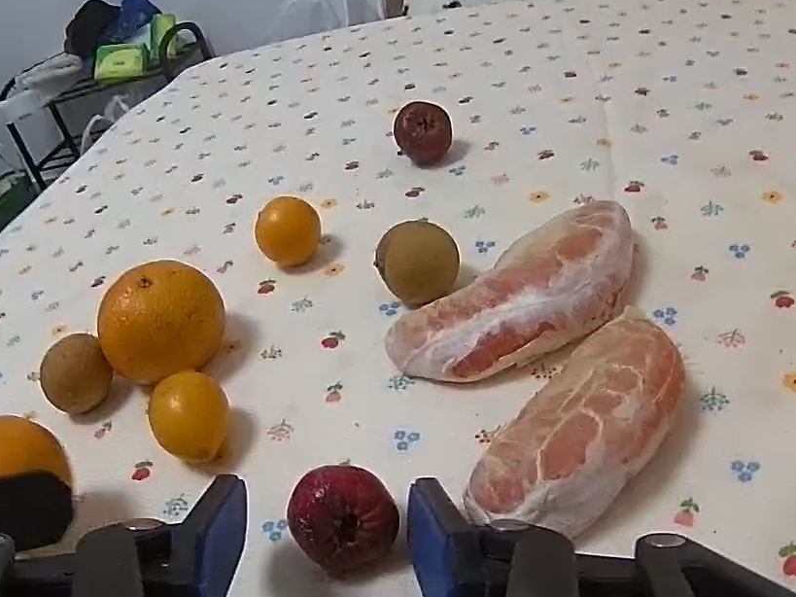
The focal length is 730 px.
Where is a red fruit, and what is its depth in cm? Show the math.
Location: (344, 518)
Endpoints: (311, 471), (372, 563)
Size in pixels = √((372 - 311)² + (563 - 471)²) = 110 px
Real size ≈ 2.5 cm
Distance from the camera = focal length · real size / size in pixels = 730 · 2.5 / 110 = 16.6 cm
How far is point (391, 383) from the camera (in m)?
0.206
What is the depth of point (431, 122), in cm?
29.1
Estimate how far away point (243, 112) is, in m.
0.416
